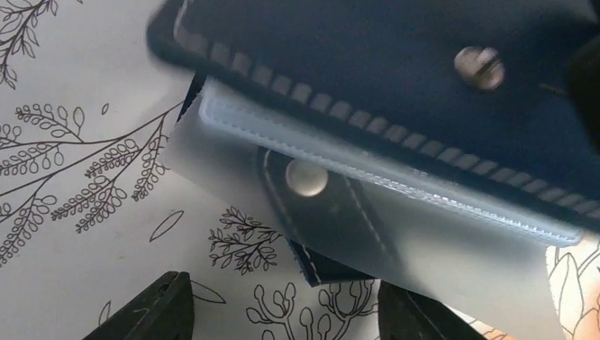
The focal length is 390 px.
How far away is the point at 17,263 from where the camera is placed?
92mm

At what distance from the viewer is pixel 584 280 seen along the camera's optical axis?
11.6 cm

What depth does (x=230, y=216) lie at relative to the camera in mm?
100

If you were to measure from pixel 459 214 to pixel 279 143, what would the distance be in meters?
0.044

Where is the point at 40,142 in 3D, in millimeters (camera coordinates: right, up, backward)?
(-65, 7, -93)

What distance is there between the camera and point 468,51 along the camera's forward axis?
7.0 centimetres

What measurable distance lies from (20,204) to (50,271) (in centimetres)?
1.8

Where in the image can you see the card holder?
(365, 19)

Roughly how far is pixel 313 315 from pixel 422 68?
69 millimetres

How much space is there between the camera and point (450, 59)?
67mm

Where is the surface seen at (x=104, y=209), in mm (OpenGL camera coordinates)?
(-49, -10, -96)

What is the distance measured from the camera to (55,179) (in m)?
0.094

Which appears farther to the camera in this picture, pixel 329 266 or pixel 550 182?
pixel 329 266

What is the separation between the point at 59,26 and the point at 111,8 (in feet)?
0.045

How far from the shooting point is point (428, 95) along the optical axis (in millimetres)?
61

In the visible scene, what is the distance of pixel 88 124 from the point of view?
0.095 m

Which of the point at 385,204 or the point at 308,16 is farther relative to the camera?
the point at 385,204
